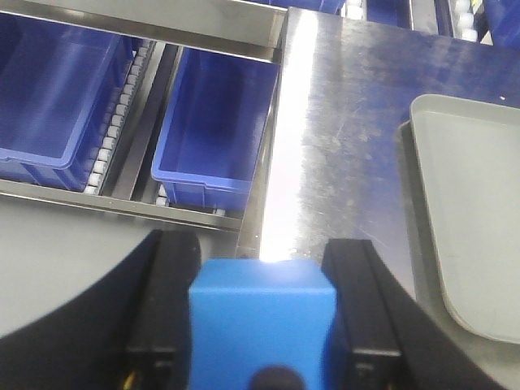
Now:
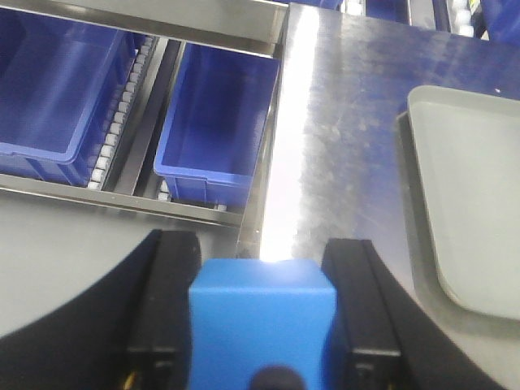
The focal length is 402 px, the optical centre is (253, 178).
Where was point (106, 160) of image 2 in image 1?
[103, 164]
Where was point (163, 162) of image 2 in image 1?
[161, 167]
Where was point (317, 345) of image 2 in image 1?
moved
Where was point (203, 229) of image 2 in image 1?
[203, 233]
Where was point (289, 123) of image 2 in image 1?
[288, 133]
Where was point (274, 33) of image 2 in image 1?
[272, 38]
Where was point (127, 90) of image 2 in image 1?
[124, 93]
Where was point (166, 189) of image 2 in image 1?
[164, 194]
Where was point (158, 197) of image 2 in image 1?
[156, 201]
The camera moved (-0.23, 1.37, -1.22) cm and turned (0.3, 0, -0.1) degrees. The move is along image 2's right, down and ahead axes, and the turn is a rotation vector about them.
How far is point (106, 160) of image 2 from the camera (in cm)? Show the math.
In image 1: (103, 164)
Lens distortion: small
Without the rotation = (103, 164) rotated by (-0.3, 0, 0.1) degrees = (103, 166)
Parallax in y = 166 - 160 = 6 px, too small to triangulate
Depth ≈ 97.5 cm
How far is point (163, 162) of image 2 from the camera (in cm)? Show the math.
In image 1: (161, 167)
Lens distortion: small
Without the rotation = (161, 167) rotated by (-0.3, 0, 0.1) degrees = (161, 169)
Parallax in y = 169 - 162 = 7 px, too small to triangulate
Depth ≈ 83.4 cm
